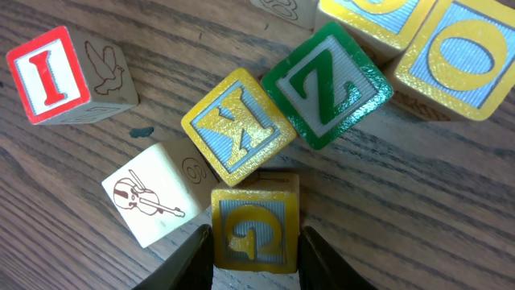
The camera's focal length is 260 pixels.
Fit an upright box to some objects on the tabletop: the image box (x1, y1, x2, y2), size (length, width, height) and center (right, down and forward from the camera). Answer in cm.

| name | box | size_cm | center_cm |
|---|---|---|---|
| white wooden block | [7, 27, 138, 125] | [3.1, 3.1, 3.1] | [-7.5, -2.7, 11.1] |

